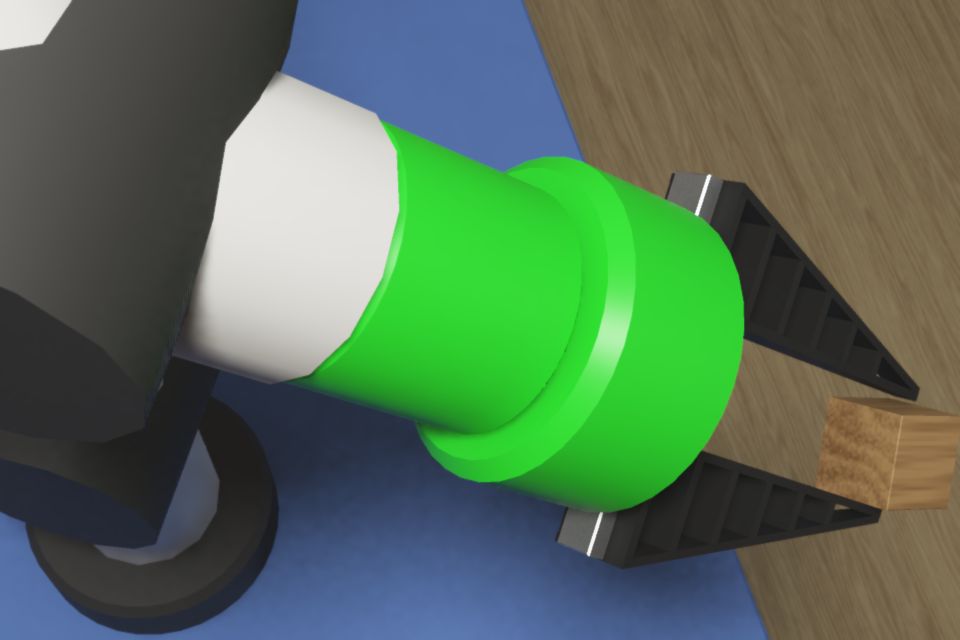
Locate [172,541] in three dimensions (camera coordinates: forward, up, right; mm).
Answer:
(735, -96, -134)

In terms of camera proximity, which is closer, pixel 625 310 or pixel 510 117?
pixel 625 310

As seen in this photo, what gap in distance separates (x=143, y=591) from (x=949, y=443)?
1.252 feet

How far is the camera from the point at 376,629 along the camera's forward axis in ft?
2.527

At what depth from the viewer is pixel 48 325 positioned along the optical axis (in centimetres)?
29.3

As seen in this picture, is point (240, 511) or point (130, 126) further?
point (240, 511)

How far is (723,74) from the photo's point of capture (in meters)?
1.755

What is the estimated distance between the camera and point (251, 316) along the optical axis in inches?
13.55

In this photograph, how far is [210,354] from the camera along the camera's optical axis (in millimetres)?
356

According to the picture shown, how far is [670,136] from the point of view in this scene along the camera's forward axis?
1.722 meters

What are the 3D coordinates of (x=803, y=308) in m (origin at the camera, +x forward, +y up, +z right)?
(0.476, 0.003, 0.091)

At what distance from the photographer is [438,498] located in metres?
0.798

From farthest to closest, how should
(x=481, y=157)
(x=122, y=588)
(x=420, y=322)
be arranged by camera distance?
(x=481, y=157) → (x=122, y=588) → (x=420, y=322)

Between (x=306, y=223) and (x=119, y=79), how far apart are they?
53 mm

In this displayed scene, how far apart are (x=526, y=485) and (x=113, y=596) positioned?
385 millimetres

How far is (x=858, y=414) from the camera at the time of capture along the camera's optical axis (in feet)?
1.655

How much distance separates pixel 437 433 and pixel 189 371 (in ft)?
0.807
